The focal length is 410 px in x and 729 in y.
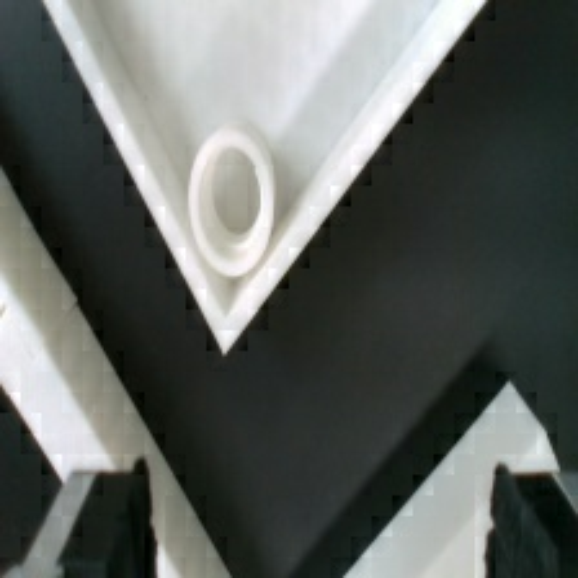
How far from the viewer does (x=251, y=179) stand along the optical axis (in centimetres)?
18.4

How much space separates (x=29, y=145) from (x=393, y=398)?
0.18 m

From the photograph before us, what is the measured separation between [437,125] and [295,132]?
6.5 cm

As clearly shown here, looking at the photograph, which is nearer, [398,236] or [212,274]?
[212,274]

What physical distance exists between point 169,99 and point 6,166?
0.08 metres

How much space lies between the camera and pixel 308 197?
17.2 centimetres

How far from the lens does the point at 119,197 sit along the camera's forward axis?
0.607 feet

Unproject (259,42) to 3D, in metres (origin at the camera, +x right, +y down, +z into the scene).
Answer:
(-0.014, -0.058, 0.175)

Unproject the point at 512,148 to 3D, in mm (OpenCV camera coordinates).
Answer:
(101, -35, 189)

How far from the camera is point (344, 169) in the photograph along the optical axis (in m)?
0.16

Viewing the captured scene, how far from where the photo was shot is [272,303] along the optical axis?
7.71 inches

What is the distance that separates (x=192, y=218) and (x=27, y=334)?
75mm

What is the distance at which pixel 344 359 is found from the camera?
20.2 centimetres

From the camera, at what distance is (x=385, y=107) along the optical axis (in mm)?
156

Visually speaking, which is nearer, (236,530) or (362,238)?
(362,238)

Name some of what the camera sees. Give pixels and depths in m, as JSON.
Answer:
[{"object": "slab", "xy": [310, 104], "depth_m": 0.180}]

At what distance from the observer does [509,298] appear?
0.20 meters

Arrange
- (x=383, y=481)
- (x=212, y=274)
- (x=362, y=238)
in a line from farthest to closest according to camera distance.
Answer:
(x=383, y=481) > (x=362, y=238) > (x=212, y=274)
